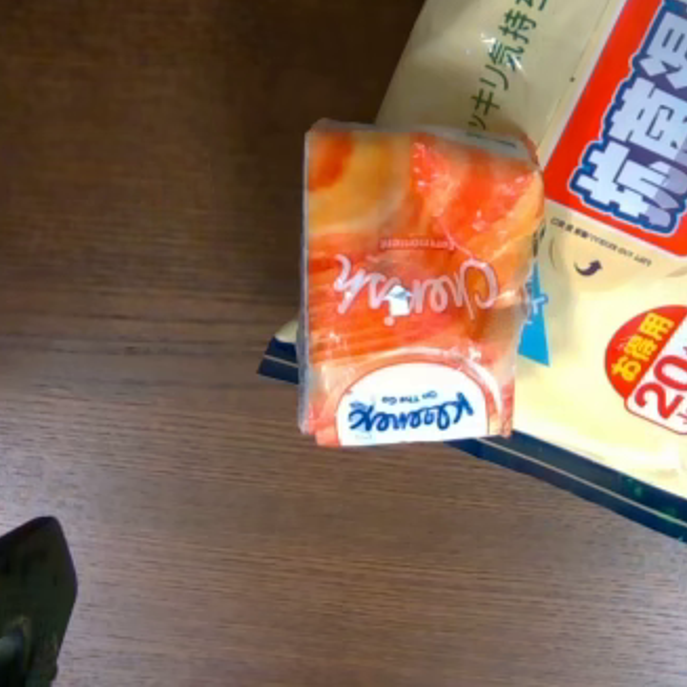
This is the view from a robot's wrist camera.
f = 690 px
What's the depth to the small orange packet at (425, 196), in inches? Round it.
Seen from the camera, the small orange packet at (425, 196) lies at a depth of 6 in.

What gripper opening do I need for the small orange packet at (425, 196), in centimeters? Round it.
The width across the small orange packet at (425, 196) works out to 5 cm.

